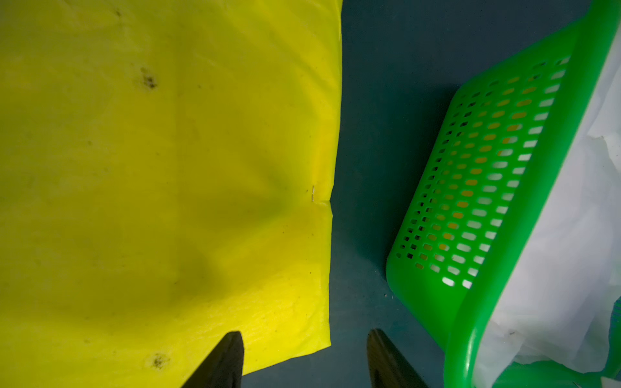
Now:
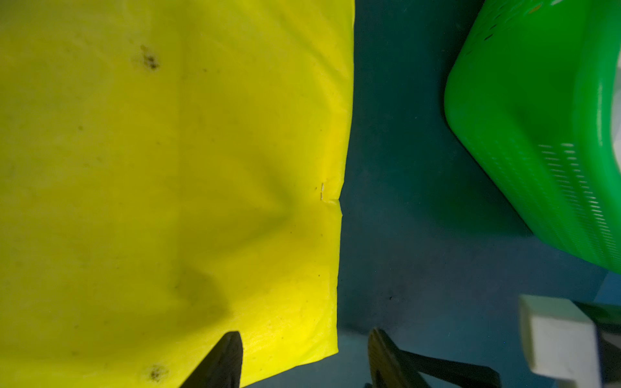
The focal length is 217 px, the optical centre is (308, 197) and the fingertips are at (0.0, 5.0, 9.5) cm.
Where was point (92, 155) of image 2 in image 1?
[99, 166]
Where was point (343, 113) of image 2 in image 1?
[331, 120]
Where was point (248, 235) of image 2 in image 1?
[242, 235]
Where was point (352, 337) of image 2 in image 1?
[345, 332]
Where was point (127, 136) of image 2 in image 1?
[130, 146]
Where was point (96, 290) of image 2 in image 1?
[105, 284]
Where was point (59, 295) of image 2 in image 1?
[73, 288]
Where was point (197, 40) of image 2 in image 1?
[191, 57]
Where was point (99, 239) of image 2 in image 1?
[107, 238]
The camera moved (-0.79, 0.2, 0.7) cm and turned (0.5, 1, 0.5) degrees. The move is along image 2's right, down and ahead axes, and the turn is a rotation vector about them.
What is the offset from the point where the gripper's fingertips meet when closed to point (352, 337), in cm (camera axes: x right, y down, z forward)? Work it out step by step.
Match in image 1: (345, 332)
Lens distortion: small, but non-square pixels can throw off triangulation
Depth ≈ 19.3 cm
Right of the camera ≈ 4.0 cm
Down from the camera ≈ 11.7 cm
Offset = (right, down, depth) - fingertips = (4.0, 11.7, 19.3) - (0.0, 5.0, 9.5) = (4.0, 6.7, 9.8) cm
If I closed now, would that point be between the fingertips? no
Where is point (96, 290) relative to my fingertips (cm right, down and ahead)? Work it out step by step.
Match in image 1: (105, 284)
Lens distortion: small
Corrected for the turn = (105, 284) rotated by (-0.5, -1, -0.5) degrees = (98, 290)
Shift in x = 98 - 96 = 2 px, too small to triangulate
Depth ≈ 8.6 cm
Right of the camera ≈ -8.4 cm
Down from the camera ≈ 3.5 cm
Offset = (right, down, depth) - fingertips = (-8.4, 3.5, 8.6) - (0.0, 5.0, 9.5) = (-8.4, -1.5, -0.9) cm
If I closed now, would that point be between the fingertips? no
